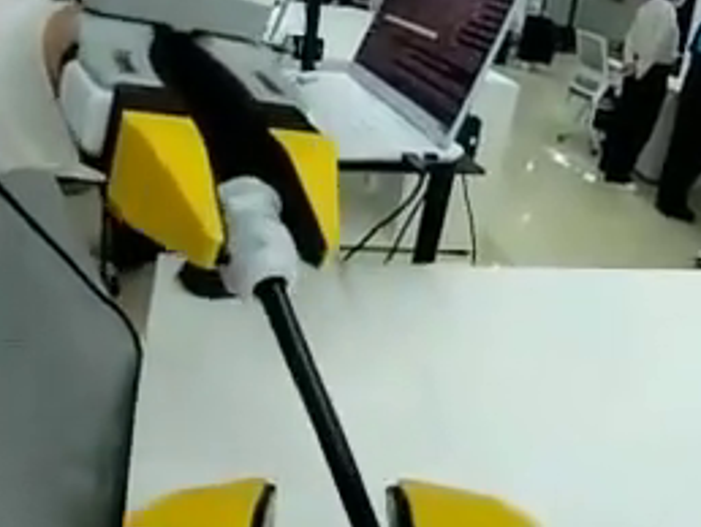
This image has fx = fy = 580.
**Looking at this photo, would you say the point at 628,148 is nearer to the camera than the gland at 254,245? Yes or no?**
No

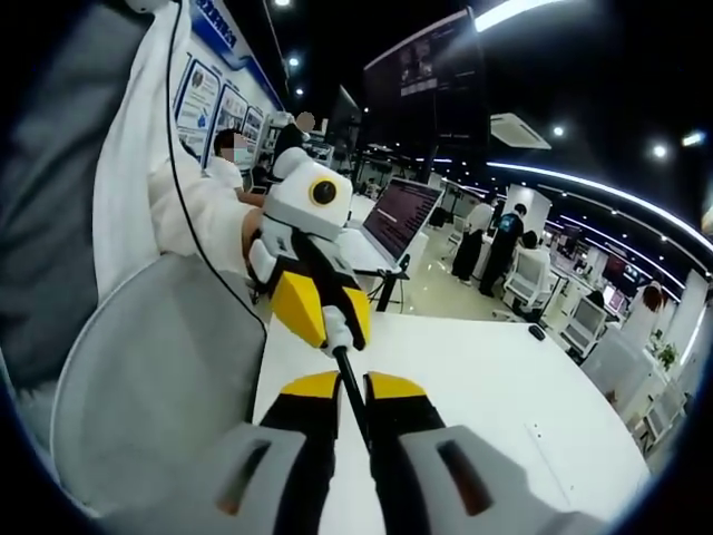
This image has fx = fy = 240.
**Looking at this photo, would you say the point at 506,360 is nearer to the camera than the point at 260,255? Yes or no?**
No

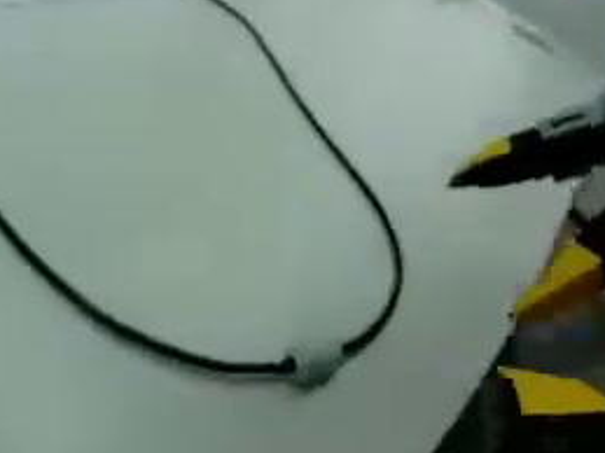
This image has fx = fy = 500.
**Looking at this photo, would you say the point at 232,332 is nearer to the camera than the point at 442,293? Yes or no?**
Yes

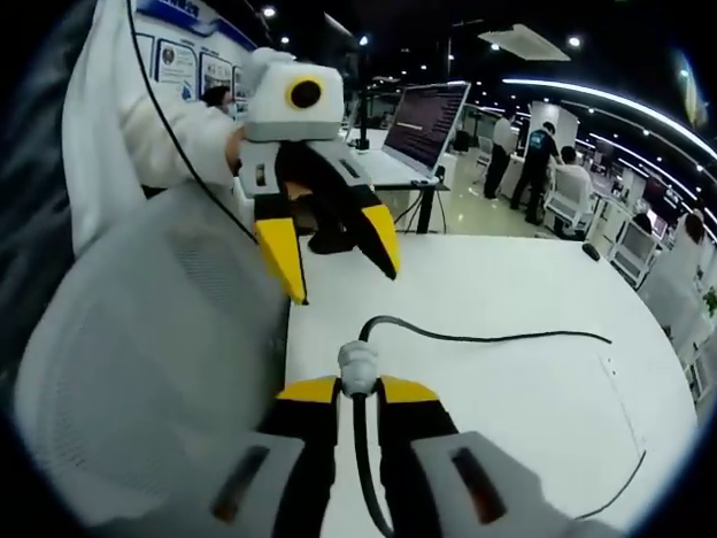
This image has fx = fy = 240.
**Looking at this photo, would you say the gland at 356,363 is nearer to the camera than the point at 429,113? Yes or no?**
Yes

